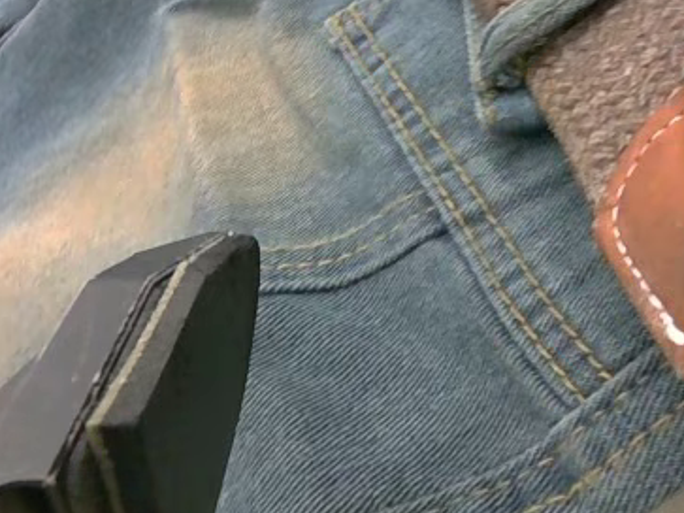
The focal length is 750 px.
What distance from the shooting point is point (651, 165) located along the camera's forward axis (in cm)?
10.1

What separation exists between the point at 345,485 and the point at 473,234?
51mm

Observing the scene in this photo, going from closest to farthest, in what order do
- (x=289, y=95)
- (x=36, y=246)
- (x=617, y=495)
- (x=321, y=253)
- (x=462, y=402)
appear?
(x=617, y=495)
(x=462, y=402)
(x=321, y=253)
(x=289, y=95)
(x=36, y=246)

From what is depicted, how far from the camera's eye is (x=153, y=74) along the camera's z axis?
0.25m

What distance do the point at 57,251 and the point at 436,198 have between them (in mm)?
130

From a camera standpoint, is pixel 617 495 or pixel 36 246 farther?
pixel 36 246

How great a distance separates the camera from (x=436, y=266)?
143 mm

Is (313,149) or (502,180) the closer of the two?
(502,180)

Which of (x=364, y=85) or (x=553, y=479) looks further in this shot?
(x=364, y=85)

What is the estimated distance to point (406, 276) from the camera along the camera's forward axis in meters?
0.15

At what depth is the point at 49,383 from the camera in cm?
7.0

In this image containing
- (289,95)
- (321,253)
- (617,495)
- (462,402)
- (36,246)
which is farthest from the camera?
(36,246)

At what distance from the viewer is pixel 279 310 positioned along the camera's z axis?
0.16m

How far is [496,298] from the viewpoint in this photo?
0.428 feet

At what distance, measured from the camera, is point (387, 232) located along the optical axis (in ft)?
0.51

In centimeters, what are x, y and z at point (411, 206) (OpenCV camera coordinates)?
(1.4, -1.0, 15.3)

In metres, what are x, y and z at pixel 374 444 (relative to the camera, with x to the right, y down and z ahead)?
(0.006, 0.033, 0.130)

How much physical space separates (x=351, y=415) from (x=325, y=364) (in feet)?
0.04

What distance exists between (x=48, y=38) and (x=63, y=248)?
0.11m

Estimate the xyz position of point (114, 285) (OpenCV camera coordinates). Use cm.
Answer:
(-2.5, 0.3, 8.5)

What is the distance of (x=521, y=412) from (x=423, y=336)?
25 mm

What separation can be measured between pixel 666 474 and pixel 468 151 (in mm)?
76

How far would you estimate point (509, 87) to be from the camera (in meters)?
0.14
